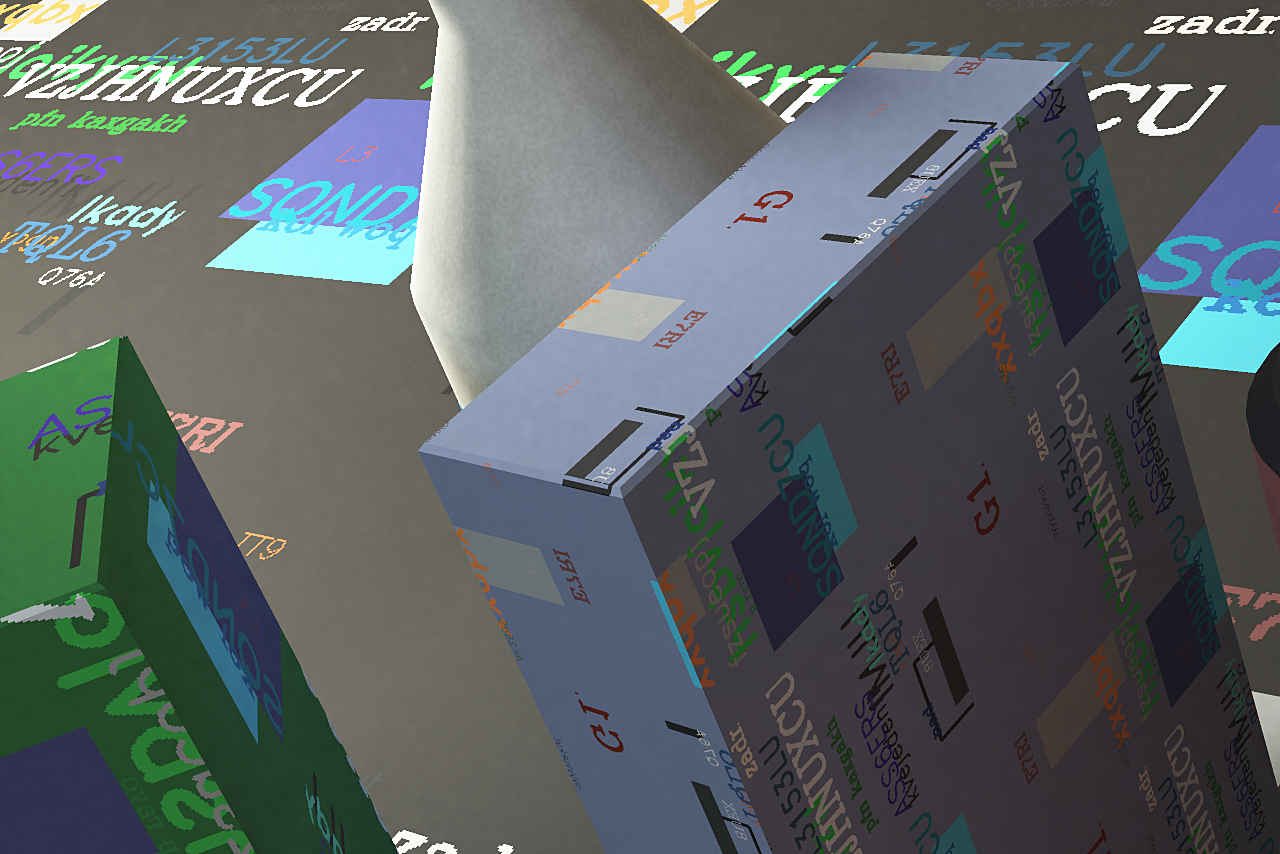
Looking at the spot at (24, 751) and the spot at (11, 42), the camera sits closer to the spot at (24, 751).
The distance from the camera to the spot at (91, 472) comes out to 322 millimeters.
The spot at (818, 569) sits 306 millimeters from the camera.
